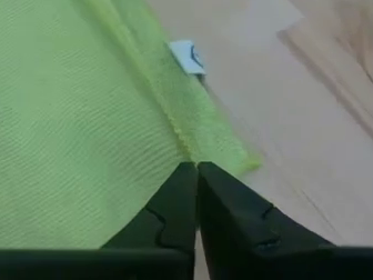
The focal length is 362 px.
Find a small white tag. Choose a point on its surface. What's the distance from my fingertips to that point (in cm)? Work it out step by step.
Where the fingertips would meet: at (196, 175), depth ~ 10.9 cm
Small white tag: at (189, 56), depth ~ 18.9 cm
Forward = object depth - fingertip depth = 18.9 - 10.9 = 8.0 cm
Right of the fingertips ~ 0.4 cm
Down from the fingertips ~ -4.9 cm
Distance = sqrt(forward**2 + right**2 + down**2) = sqrt(8.0**2 + 0.4**2 + (-4.9)**2) = 9.4 cm
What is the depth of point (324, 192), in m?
0.173
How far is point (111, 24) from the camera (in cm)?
19.1
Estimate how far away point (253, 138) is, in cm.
17.9
